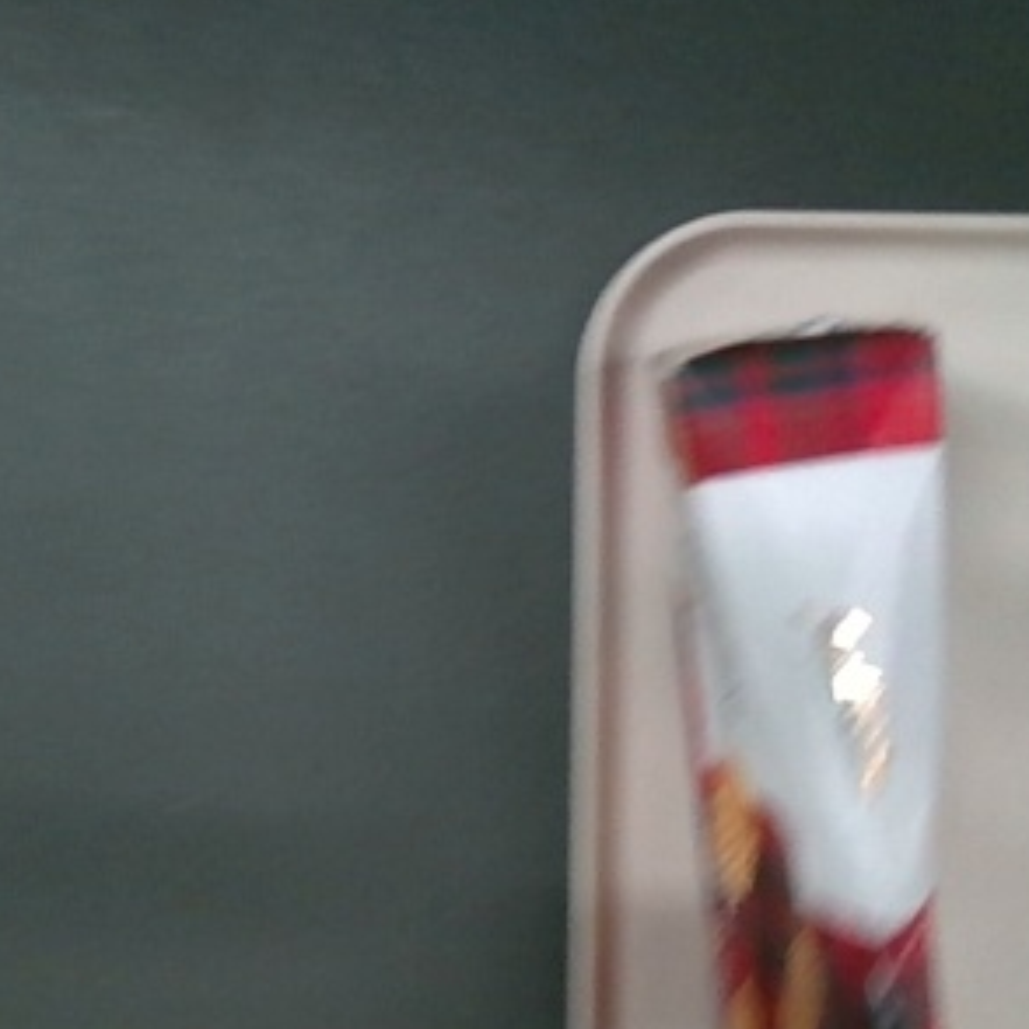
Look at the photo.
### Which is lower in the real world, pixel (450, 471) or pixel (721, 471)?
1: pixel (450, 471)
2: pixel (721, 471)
1

